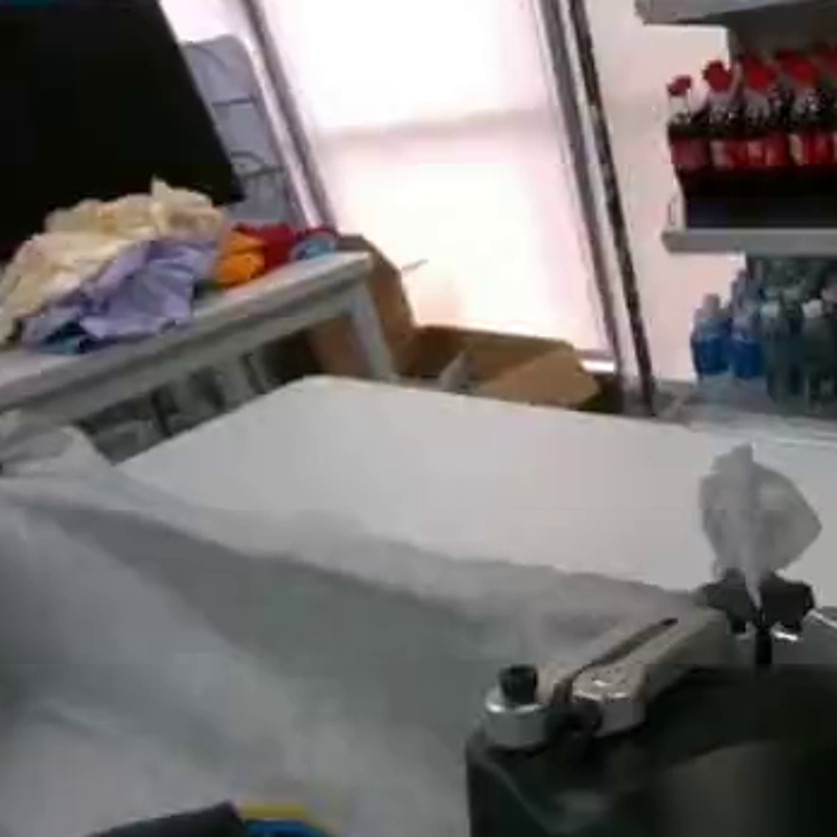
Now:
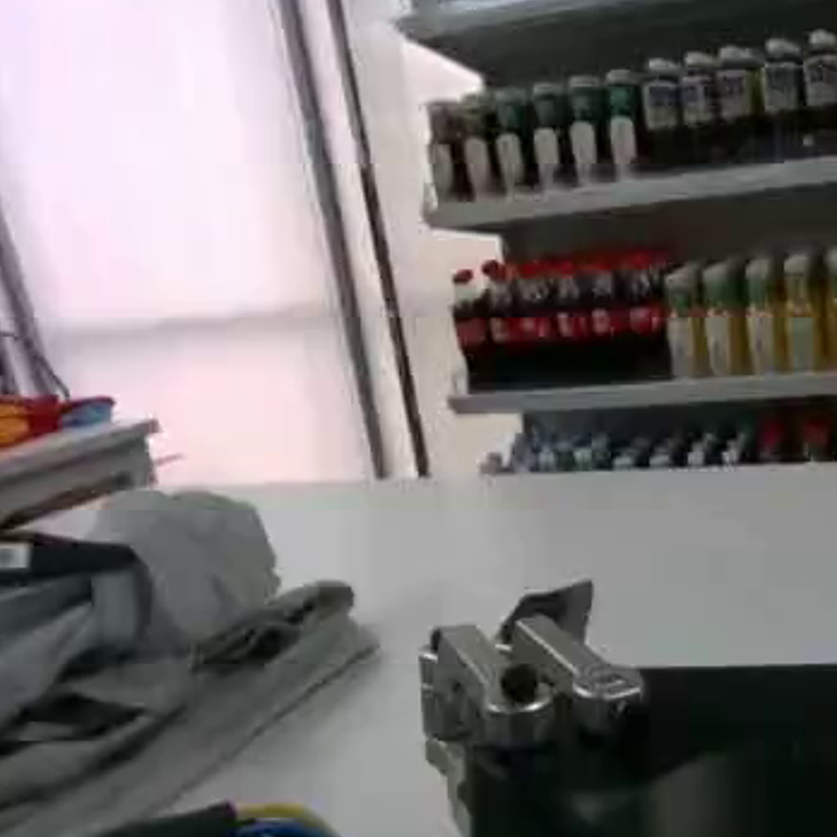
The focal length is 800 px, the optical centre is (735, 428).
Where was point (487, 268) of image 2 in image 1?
[708, 73]
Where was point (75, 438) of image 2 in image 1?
[298, 278]
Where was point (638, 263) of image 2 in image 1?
out of view
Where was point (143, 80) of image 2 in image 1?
out of view
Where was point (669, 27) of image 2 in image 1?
out of view
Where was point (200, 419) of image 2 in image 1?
[441, 227]
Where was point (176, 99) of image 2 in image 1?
out of view
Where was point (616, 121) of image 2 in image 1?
out of view
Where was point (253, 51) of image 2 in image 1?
out of view
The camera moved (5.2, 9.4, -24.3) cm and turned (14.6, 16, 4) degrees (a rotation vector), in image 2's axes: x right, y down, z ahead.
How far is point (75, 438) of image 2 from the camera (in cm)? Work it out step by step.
In image 1: (298, 278)
Lens distortion: too large to triangulate
Depth by eye: about 120.4 cm
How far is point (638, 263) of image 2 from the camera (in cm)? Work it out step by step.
In image 1: out of view, so can't triangulate
Depth by eye: about 145.3 cm
